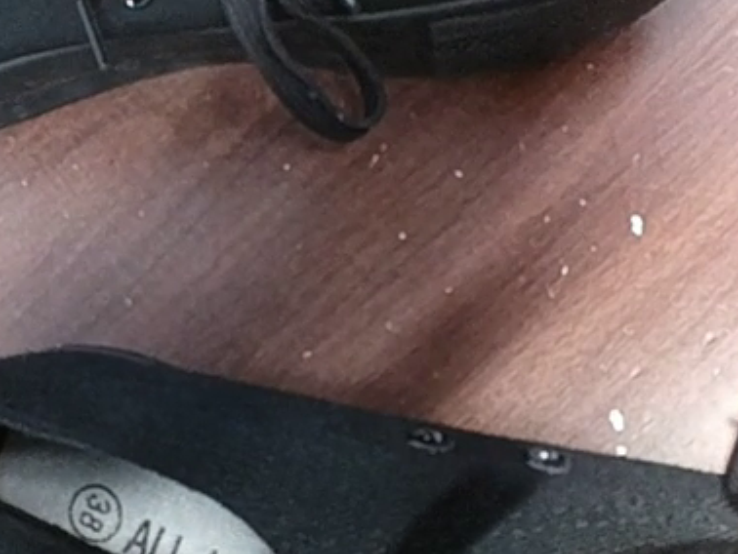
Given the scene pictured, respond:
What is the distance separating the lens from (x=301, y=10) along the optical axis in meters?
0.144

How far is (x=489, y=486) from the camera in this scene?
0.097 metres

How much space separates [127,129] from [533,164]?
115 mm

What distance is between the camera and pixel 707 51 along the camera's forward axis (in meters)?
0.175

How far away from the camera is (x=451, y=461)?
10.0 cm

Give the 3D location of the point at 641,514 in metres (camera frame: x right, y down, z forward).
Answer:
(0.045, 0.038, 0.096)

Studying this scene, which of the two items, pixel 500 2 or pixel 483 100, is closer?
pixel 500 2

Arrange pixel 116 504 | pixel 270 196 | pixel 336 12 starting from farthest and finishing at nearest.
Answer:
pixel 270 196 → pixel 336 12 → pixel 116 504

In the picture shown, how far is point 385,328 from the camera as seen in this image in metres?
0.156

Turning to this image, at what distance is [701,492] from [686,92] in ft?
0.393

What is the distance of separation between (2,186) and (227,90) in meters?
0.076

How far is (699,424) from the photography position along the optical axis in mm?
142

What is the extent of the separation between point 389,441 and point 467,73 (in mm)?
111

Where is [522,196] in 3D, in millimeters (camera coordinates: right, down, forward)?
(39, -21, 164)

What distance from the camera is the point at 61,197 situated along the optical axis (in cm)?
17.6

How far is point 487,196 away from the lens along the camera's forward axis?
0.165 meters

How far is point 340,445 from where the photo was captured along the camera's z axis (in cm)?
10.0

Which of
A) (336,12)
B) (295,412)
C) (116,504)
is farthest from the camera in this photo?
(336,12)

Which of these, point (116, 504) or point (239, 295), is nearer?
point (116, 504)

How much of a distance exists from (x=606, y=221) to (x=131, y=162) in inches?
5.12

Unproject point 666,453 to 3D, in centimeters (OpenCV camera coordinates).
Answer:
(7.0, 4.1, 14.0)

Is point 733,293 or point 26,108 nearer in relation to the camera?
point 733,293

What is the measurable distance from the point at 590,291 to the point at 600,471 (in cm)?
6.1
